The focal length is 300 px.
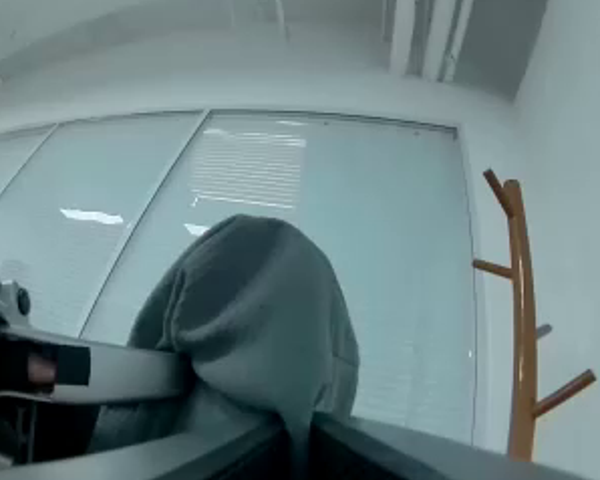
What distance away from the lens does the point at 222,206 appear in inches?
35.80

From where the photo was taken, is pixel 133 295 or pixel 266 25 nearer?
pixel 133 295

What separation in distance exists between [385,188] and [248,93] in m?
0.737

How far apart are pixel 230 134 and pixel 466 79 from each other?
1042mm

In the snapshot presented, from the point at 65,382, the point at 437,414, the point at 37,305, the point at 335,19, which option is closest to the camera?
the point at 65,382

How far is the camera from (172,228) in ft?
2.876

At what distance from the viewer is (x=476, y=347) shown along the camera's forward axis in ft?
1.991

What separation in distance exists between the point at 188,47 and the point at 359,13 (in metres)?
0.996

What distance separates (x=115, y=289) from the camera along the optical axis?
0.773m

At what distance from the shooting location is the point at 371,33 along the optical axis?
4.865ft

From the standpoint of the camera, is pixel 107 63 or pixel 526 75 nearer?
pixel 526 75

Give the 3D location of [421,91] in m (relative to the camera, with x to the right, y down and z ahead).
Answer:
(0.494, -0.611, 1.144)

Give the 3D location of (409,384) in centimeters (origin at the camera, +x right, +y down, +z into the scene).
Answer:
(23.9, 31.0, 59.5)

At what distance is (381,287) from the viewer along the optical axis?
2.383ft

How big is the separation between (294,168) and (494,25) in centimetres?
127.6

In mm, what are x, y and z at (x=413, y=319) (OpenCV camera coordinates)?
(268, 185, 672)

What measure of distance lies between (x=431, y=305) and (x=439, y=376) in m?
0.168

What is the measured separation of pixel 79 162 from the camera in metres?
1.125

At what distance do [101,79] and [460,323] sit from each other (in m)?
2.167

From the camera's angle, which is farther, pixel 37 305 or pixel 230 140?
pixel 230 140

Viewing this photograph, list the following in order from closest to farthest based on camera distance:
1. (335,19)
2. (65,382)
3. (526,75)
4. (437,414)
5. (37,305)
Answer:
(65,382) → (437,414) → (37,305) → (526,75) → (335,19)

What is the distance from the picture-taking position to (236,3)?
1487 millimetres

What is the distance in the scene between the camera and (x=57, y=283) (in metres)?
0.796
